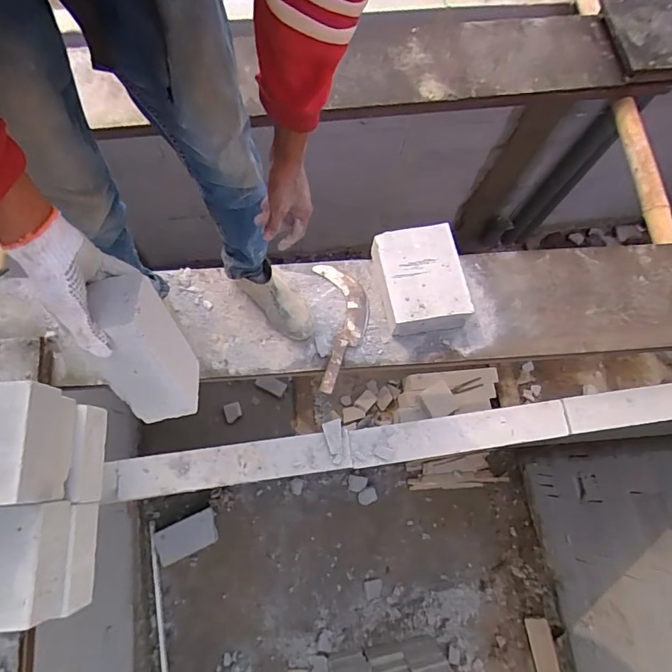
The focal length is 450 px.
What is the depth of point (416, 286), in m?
1.10
